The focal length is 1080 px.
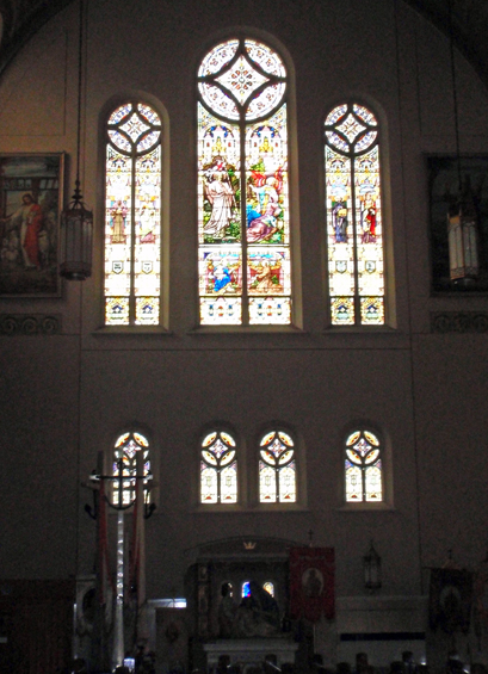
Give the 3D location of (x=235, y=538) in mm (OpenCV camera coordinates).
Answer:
(-147, 3544, 18963)

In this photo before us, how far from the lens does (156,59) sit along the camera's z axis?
2074 centimetres

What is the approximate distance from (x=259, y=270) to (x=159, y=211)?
2.22 m

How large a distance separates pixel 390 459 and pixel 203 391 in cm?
360

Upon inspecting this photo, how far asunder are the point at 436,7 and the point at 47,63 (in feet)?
25.0

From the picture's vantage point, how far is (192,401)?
19.5 metres

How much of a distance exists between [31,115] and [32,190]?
146cm

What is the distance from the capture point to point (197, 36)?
2086 cm

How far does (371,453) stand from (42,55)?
32.2ft

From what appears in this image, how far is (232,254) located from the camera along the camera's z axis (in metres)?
20.5

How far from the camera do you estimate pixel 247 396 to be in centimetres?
1962

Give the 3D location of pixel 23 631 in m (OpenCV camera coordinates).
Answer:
(-3.67, 4.90, 17.94)

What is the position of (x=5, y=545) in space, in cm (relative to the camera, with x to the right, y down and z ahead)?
(-416, 364, 1880)

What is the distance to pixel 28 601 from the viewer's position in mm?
18046

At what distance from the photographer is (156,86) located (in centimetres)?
2068

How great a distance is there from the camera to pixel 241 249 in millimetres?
20520

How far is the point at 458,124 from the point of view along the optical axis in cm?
2077

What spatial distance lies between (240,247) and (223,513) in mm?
5044
